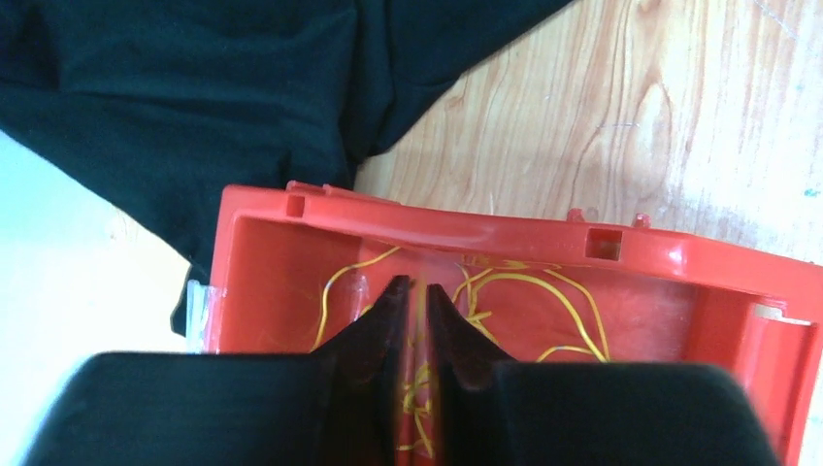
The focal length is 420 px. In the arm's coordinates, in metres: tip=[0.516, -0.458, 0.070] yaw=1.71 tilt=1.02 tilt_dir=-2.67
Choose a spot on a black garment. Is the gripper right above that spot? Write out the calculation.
Black garment: pixel (179, 97)
Going straight down, the gripper lands at: (462, 285)
Error right in the image ~ -0.068 m
Error up in the image ~ 0.065 m
Image right, in the arm's axes = (cos(yaw), sin(yaw)) = (cos(1.71), sin(1.71)) = (-0.139, 0.990)
Image up, in the arm's axes = (-sin(yaw), cos(yaw)) = (-0.990, -0.139)
Move = error right * image right + error up * image up = -0.068 * (-0.139, 0.990) + 0.065 * (-0.990, -0.139) = (-0.055, -0.076) m
Goal = tip + move = (0.516, -0.458) + (-0.055, -0.076) = (0.461, -0.534) m
Distance to move = sqrt((-0.055)**2 + (-0.076)**2) = 0.094 m
Lined up (within 0.02 m)? 0.094 >= 0.02, so no
